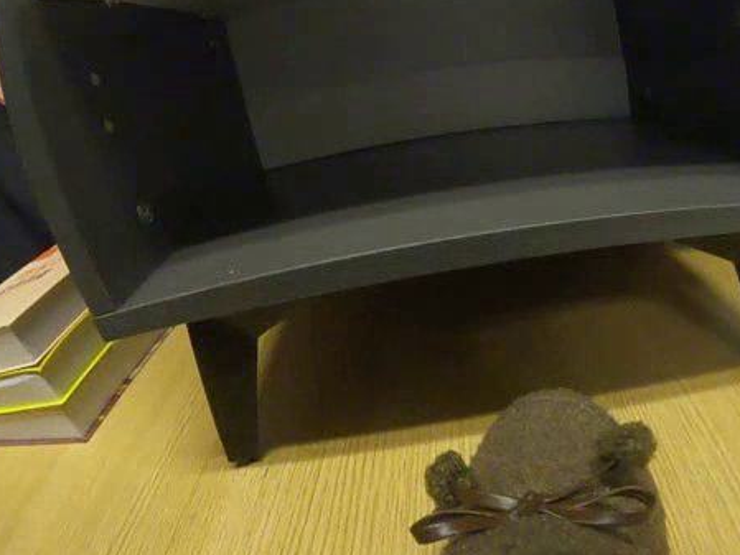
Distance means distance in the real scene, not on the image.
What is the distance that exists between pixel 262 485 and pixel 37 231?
611mm

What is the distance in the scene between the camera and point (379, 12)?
1.406 feet

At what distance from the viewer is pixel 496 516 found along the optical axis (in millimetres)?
135

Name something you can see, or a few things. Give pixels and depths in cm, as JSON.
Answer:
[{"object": "brown fuzzy slipper", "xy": [544, 496], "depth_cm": 13.8}, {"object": "shoe cabinet", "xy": [427, 241], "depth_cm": 22.0}]

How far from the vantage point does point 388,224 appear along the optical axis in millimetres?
251

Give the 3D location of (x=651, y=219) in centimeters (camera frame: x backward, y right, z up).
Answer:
(-20.8, 11.7, 3.3)

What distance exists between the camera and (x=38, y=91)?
0.617ft

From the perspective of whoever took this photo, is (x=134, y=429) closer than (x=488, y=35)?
Yes

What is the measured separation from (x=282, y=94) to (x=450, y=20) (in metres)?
0.17

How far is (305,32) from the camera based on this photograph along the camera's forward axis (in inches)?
17.24

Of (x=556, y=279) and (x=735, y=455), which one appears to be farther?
(x=556, y=279)

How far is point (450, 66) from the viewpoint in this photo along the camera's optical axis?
0.45 m

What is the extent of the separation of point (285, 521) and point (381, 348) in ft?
0.52

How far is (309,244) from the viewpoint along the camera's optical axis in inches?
9.80

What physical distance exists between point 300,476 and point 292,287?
0.12 m

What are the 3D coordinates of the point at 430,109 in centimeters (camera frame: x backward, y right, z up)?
(-47.2, 5.0, 17.8)

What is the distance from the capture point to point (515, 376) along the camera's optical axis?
0.30 metres

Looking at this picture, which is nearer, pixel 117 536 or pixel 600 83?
pixel 117 536
